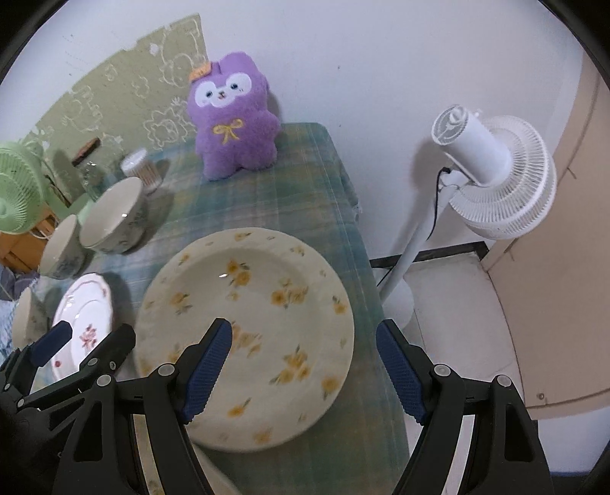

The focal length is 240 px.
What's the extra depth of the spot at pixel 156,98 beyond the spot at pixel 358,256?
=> approx. 6.2 centimeters
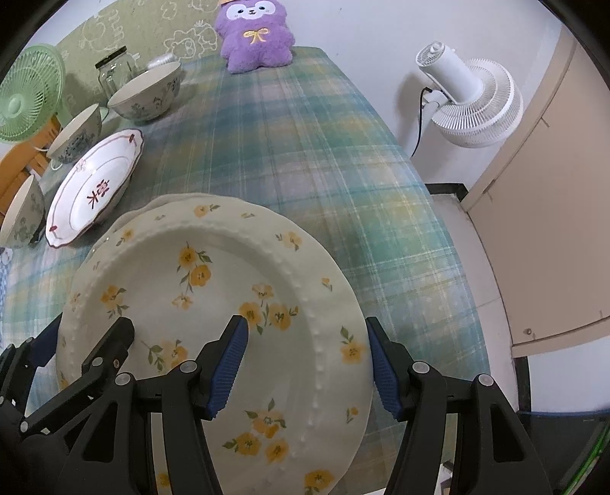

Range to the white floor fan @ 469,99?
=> approx. 34.0 centimeters
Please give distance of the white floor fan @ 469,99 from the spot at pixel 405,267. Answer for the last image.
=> approx. 51.5 centimeters
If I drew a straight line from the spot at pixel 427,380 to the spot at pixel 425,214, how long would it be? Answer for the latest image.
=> approx. 16.3 centimeters
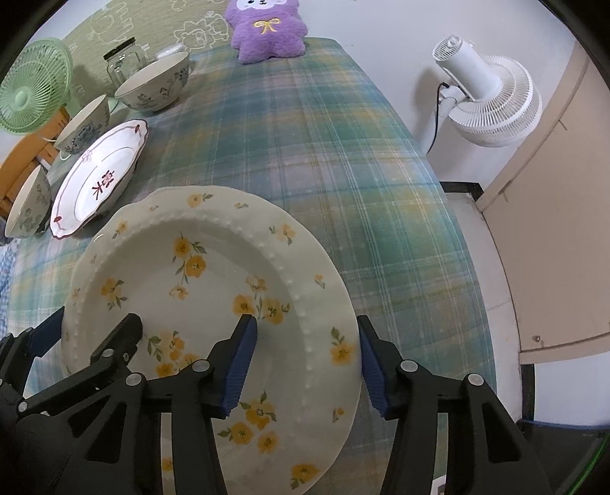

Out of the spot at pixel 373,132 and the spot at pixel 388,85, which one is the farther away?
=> the spot at pixel 388,85
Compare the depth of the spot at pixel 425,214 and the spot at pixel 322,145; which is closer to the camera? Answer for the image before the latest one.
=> the spot at pixel 425,214
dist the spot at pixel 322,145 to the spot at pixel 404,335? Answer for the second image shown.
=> approx. 19.4 centimeters
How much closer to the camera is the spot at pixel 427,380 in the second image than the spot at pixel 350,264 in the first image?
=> 17.6 centimeters
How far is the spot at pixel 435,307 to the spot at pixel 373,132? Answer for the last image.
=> approx. 17.8 centimeters
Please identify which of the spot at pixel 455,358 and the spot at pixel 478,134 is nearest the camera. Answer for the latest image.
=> the spot at pixel 455,358
